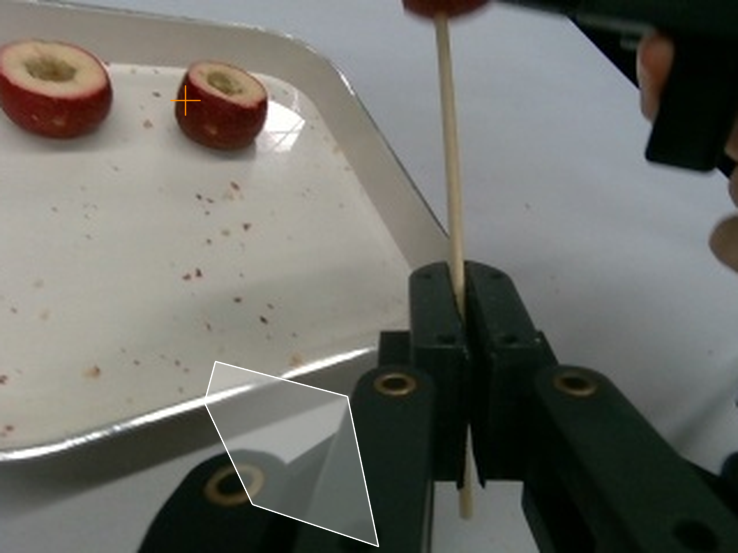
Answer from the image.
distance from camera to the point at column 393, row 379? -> 71 mm.
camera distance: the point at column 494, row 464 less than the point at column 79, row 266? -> Yes.
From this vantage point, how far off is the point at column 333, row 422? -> 141 mm.
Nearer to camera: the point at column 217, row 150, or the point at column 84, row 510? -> The point at column 84, row 510.
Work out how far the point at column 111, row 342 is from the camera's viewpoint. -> 130 mm.
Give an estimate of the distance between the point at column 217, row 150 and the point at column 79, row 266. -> 65 mm.
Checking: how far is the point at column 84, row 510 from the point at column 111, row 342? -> 39 mm.
